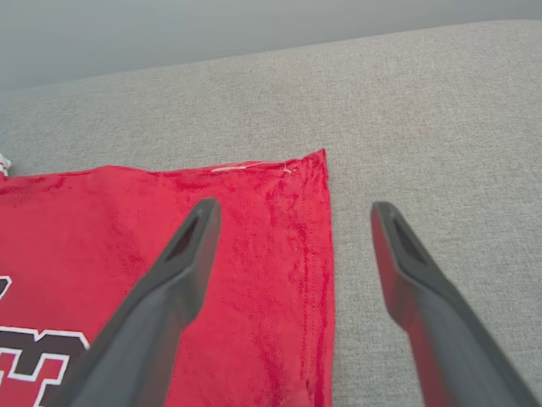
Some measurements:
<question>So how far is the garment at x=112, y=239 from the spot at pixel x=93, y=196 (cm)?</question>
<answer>My estimate is 5.1 cm.</answer>
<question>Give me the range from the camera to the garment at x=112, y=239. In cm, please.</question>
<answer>The camera is 27.3 cm from the garment at x=112, y=239.</answer>
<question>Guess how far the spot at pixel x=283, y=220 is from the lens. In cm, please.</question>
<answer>Around 25.9 cm.</answer>
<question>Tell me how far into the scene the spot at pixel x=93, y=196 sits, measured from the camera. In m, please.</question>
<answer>Approximately 0.303 m.</answer>
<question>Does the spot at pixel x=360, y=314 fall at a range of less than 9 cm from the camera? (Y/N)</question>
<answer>N.</answer>
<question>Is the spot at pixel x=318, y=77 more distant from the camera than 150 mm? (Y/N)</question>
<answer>Y.</answer>
